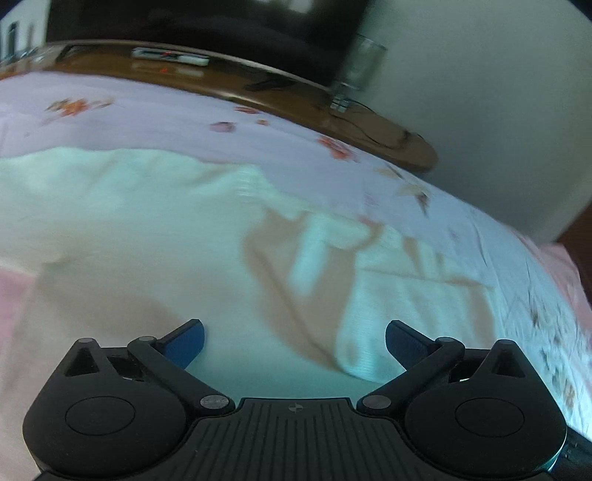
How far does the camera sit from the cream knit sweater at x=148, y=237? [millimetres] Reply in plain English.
Seen from the camera, the cream knit sweater at x=148, y=237 lies at a depth of 169 millimetres.

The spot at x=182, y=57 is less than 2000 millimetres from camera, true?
Yes.

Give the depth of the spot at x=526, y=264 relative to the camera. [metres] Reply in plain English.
Measured from the camera, the spot at x=526, y=264 is 0.462 metres away.

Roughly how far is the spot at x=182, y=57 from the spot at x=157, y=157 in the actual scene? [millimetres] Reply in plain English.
The spot at x=157, y=157 lies at a distance from the spot at x=182, y=57 of about 705 millimetres.

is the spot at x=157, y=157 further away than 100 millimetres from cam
Yes.

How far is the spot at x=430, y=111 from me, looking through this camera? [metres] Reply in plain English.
The depth of the spot at x=430, y=111 is 0.922 metres.

